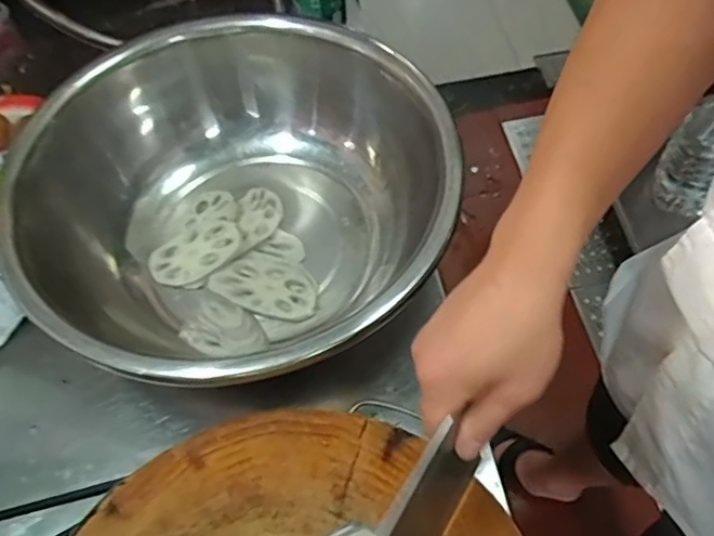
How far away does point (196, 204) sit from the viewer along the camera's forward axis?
27.11 inches

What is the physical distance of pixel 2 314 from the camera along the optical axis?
62.4cm

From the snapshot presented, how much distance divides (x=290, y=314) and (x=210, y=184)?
7.45 inches

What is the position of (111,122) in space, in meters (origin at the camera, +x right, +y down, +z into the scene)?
(-0.233, -0.137, 0.631)

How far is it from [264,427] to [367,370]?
156 millimetres

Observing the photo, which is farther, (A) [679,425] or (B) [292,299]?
(B) [292,299]

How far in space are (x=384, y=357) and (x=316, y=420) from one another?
147 mm

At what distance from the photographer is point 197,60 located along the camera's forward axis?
0.643 meters

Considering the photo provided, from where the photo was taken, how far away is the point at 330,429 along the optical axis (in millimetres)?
474

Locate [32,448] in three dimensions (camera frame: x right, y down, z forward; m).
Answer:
(-0.283, 0.160, 0.557)

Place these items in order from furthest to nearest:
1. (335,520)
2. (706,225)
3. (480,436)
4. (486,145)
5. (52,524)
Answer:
(486,145), (52,524), (335,520), (480,436), (706,225)

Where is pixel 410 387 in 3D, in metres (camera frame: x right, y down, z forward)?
(0.050, 0.110, 0.555)

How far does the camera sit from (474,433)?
375 mm

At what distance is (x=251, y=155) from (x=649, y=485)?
0.532 meters

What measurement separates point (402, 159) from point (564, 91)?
234mm

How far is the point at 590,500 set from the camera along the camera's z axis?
1217 mm

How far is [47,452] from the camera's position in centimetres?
55.5

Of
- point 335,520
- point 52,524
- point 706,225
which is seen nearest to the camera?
point 706,225

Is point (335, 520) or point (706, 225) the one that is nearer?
point (706, 225)

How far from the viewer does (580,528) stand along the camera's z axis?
46.68 inches

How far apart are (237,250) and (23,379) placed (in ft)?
0.762

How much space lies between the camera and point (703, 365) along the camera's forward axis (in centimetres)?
41.6

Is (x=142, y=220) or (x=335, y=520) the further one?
(x=142, y=220)
